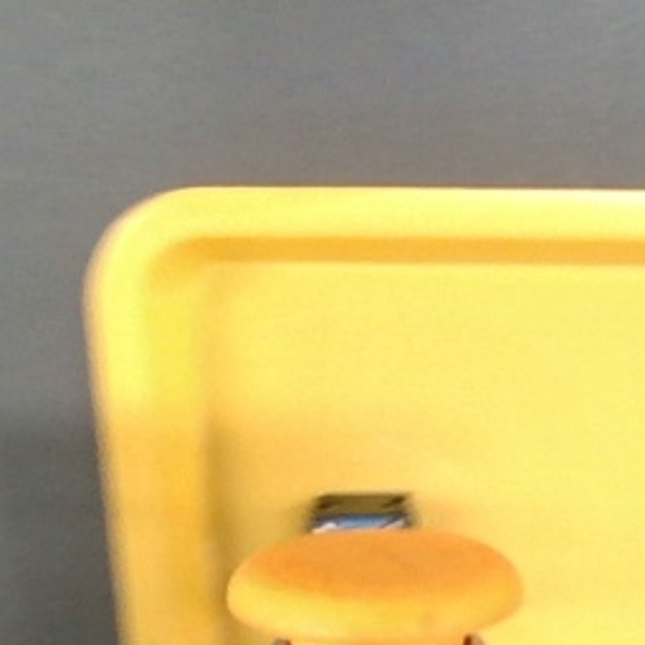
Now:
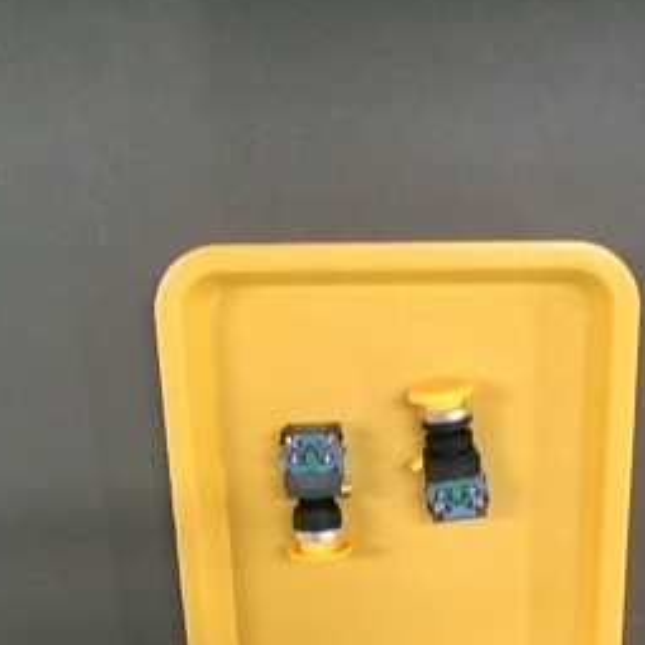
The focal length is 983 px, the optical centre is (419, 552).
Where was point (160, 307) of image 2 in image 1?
[103, 291]
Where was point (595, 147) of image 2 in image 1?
out of view
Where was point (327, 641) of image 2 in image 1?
out of view
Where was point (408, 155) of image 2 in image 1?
[548, 31]
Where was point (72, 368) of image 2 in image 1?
out of view
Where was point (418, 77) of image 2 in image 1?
out of view
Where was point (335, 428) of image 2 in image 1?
[399, 504]
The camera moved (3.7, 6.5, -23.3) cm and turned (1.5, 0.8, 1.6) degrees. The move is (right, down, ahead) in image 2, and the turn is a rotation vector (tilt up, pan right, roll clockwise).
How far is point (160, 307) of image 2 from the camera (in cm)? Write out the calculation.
Match in image 1: (103, 291)
Lens distortion: small
Without the rotation = (103, 291) rotated by (-1.5, -0.8, -1.6) degrees = (83, 326)
Parallax in x = 83 - 160 = -77 px
Pixels from centre = 83 - 419 = -336 px
Depth = (focal length * move right - pixels from centre * move ahead) / parallax = (983 * 3.7 - (-336) * (-23.3)) / (-77) = (3637.1 - 7828.8) / (-77) = -4191.7 / (-77) = 54.4 cm
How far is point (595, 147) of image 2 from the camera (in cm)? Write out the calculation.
Match in image 1: out of view, so can't triangulate
Depth ≈ 53.6 cm
